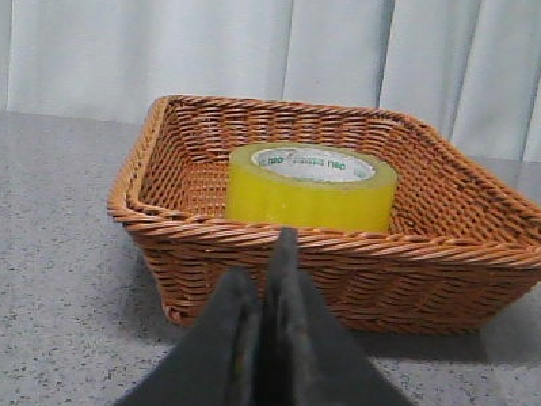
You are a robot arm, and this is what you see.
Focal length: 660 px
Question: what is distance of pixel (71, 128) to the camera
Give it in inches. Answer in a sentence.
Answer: Pixel (71, 128) sits about 28.8 inches away.

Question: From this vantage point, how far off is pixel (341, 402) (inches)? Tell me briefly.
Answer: Roughly 3.0 inches.

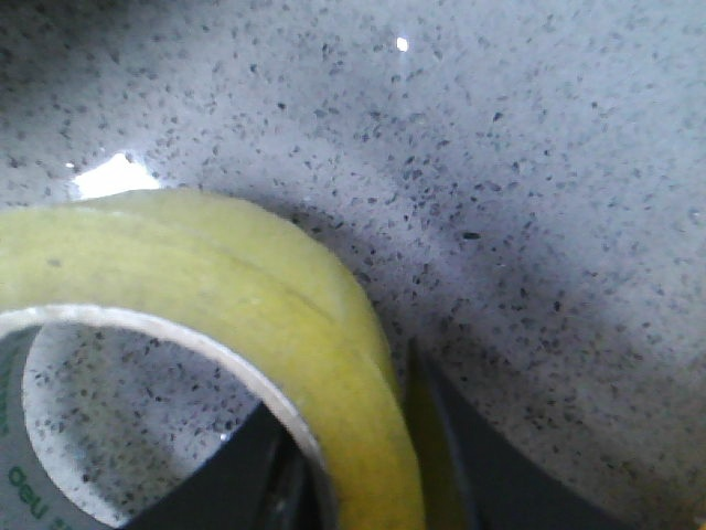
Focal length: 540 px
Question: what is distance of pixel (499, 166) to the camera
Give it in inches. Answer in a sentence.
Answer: Pixel (499, 166) sits about 6.6 inches away.

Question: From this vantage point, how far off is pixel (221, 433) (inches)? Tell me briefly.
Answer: Roughly 6.6 inches.

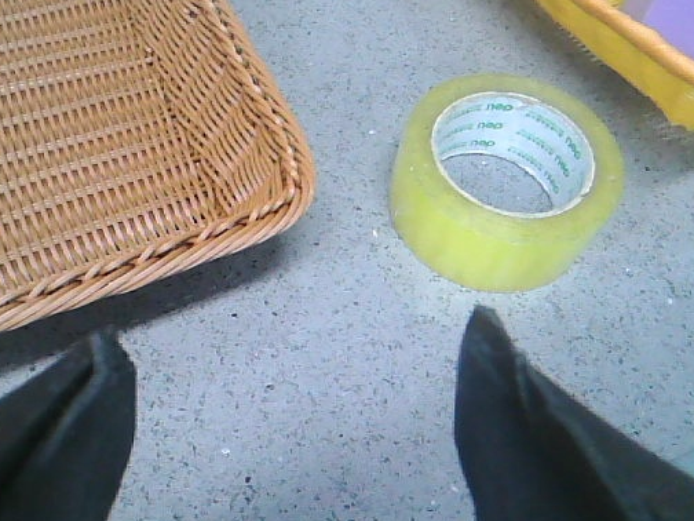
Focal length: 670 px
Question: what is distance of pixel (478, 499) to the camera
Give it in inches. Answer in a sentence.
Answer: Pixel (478, 499) sits about 4.2 inches away.

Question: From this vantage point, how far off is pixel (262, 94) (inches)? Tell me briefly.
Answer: Roughly 12.7 inches.

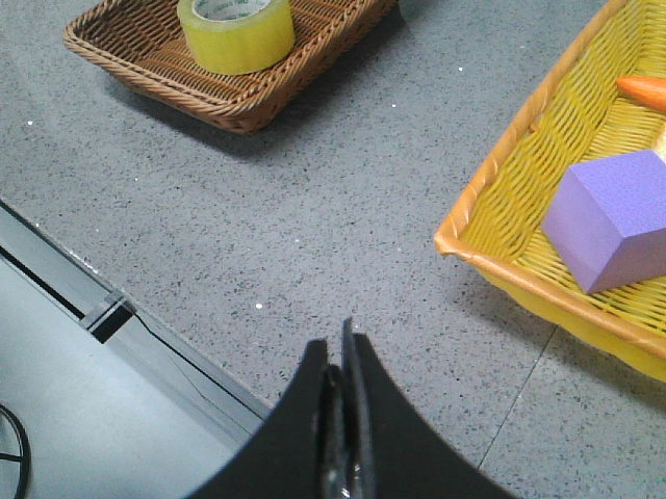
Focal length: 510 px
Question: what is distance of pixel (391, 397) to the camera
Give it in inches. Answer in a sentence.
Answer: Pixel (391, 397) sits about 3.3 inches away.

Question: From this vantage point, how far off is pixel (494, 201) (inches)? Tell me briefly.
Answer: Roughly 13.0 inches.

